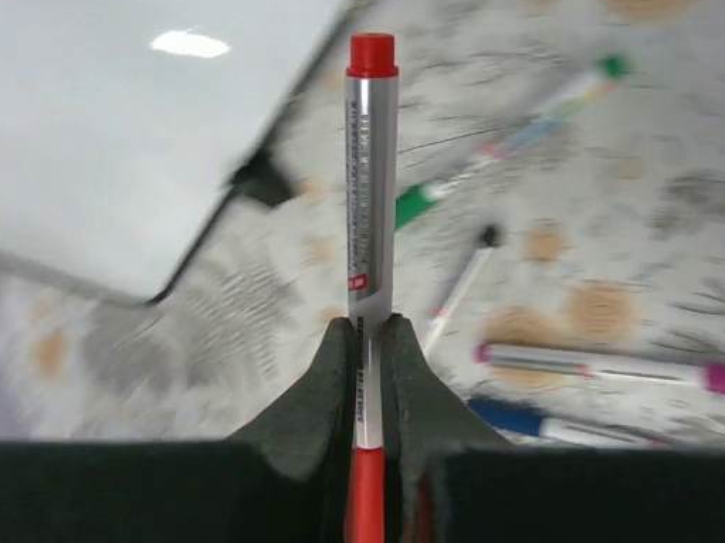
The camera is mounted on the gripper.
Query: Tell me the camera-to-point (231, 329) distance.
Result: It's about 419 millimetres away.
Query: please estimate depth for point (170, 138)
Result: 321 millimetres.
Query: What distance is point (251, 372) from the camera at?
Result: 419 millimetres.
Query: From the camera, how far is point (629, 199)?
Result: It's 243 millimetres away.
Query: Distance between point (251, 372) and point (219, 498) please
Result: roughly 396 millimetres
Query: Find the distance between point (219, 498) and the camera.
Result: 33 millimetres from the camera.
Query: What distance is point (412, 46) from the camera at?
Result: Roughly 281 millimetres.
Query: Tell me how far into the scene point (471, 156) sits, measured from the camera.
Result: 278 millimetres.
